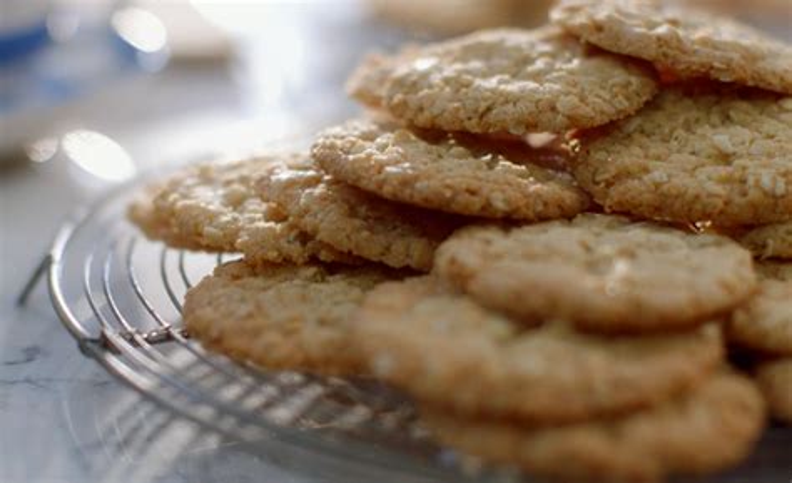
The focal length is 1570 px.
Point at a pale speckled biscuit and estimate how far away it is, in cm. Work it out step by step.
Location: (518, 356)
Edge pixels: (351, 336), (705, 376)
Apparent size = sqrt((705 - 351)^2 + (376 - 336)^2) = 356 px
Actual size ≈ 7.8 cm
Depth = focal length * actual size / apparent size = 1570 * 7.8 / 356 = 34.4 cm
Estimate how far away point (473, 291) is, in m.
0.362
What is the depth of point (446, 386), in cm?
33.9
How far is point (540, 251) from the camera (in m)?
0.370
